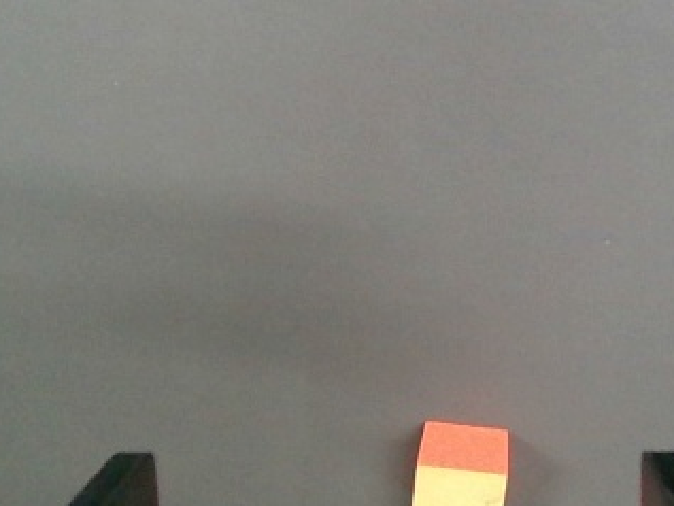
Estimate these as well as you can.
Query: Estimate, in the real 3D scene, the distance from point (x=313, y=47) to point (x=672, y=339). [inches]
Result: Roughly 12.5 in
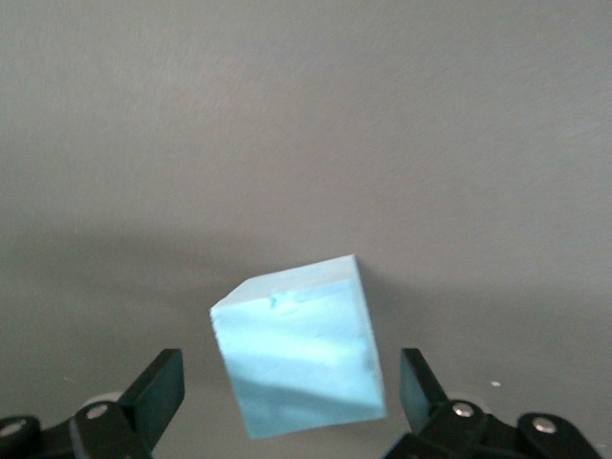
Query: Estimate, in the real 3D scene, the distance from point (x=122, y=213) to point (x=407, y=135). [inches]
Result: Roughly 6.5 in
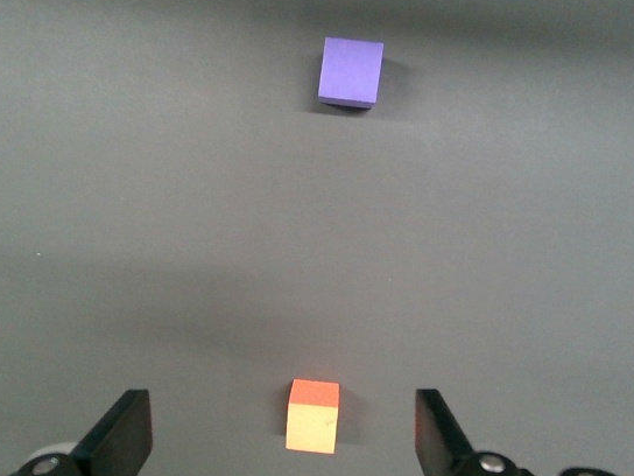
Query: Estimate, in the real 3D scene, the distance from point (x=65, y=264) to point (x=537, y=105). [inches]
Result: Roughly 24.5 in
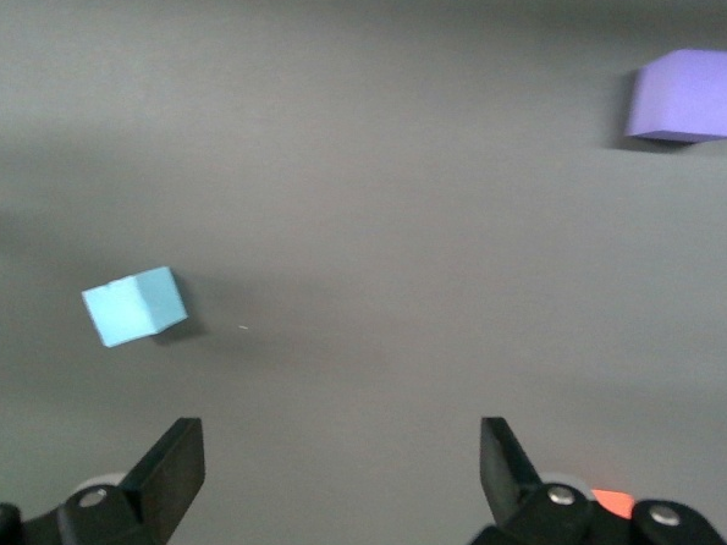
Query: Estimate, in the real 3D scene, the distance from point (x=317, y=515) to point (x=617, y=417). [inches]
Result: Roughly 13.5 in
